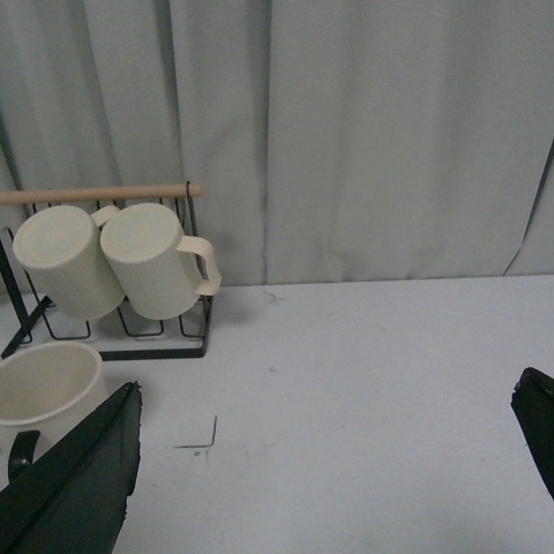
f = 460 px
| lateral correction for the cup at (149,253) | left |
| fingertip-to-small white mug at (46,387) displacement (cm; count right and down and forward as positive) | -21.2, 21.9, 23.3 |
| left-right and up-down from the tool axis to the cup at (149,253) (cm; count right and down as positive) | -11.8, 11.2 |
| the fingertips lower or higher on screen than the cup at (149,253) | lower |
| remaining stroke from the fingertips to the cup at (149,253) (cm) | 29.0 |
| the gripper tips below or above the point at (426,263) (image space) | below |
